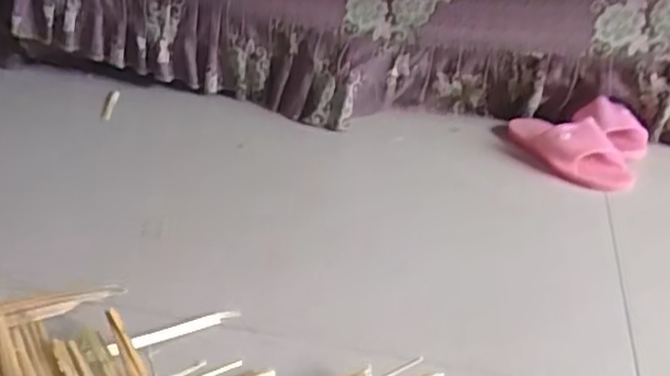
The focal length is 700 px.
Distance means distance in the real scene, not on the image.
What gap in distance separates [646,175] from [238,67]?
2.389 ft

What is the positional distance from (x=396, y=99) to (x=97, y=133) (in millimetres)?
642

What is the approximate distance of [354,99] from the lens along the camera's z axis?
120.5 cm

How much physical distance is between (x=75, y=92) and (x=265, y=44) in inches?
18.11

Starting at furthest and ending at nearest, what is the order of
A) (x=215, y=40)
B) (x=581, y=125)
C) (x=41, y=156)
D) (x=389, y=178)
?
(x=41, y=156) → (x=215, y=40) → (x=389, y=178) → (x=581, y=125)

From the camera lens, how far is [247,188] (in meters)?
1.433

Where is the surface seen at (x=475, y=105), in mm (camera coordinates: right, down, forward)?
(245, -144, 1228)

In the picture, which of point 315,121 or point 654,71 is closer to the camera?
point 654,71

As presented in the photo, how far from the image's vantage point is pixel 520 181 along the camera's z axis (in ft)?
3.512

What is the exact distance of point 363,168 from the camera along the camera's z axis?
118.9 cm

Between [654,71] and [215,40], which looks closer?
[654,71]

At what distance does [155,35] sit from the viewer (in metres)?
1.317

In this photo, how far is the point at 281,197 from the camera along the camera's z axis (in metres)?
1.347

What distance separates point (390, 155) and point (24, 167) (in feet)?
2.936

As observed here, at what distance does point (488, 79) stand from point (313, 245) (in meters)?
0.419

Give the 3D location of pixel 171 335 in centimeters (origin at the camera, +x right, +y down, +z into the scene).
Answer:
(-17.3, 15.6, 74.5)

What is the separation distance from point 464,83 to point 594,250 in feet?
1.184

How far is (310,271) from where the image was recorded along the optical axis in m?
1.272

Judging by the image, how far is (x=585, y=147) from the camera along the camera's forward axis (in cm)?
103.2

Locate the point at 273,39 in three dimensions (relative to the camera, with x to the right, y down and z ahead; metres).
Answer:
(-0.108, -0.261, 1.237)

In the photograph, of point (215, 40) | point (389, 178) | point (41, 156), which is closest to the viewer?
point (389, 178)

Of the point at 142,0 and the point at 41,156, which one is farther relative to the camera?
the point at 41,156

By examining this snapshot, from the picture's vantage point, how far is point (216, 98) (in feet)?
4.470
